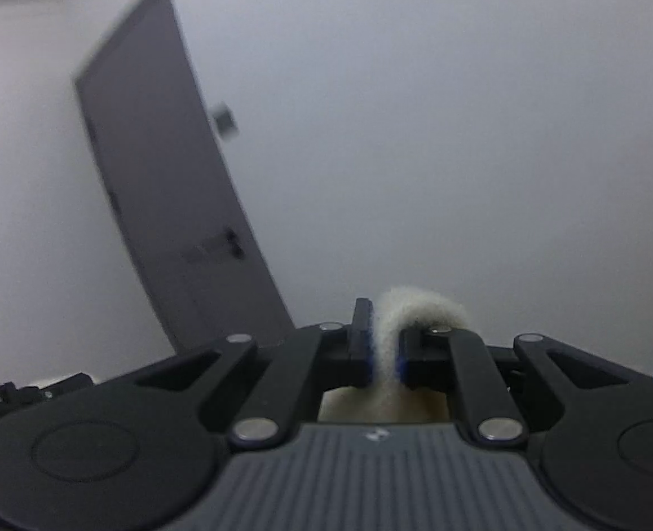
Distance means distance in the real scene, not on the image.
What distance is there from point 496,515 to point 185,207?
1678mm

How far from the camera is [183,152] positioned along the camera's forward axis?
1483 millimetres

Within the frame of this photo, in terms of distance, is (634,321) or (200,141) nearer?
(634,321)

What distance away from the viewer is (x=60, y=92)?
1722 mm

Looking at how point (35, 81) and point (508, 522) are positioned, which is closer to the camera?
point (508, 522)

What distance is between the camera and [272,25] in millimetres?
1078

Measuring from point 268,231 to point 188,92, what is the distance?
1.916ft

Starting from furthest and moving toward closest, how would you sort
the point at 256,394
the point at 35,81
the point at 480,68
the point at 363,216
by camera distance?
the point at 35,81
the point at 363,216
the point at 480,68
the point at 256,394

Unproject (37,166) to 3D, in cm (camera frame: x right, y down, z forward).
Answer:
(-141.8, -41.6, 163.0)

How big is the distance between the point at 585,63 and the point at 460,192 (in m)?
0.45

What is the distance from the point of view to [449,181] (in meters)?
1.01

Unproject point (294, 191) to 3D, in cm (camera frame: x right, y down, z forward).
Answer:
(-10.0, -22.9, 128.1)

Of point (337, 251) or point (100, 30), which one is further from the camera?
point (100, 30)

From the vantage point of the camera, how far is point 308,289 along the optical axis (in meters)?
1.42

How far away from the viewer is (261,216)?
1.40 m

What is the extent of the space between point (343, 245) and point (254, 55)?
2.130 feet

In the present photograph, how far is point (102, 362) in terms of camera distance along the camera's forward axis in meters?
1.78

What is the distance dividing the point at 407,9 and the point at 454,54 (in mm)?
168

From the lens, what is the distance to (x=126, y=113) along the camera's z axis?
5.256 feet

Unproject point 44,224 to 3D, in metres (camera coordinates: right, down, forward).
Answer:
(-1.344, -0.141, 1.650)

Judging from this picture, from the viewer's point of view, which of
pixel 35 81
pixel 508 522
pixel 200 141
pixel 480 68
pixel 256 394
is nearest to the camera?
pixel 508 522

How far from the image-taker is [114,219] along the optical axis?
1.94 m

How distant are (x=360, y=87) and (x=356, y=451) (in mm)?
1096
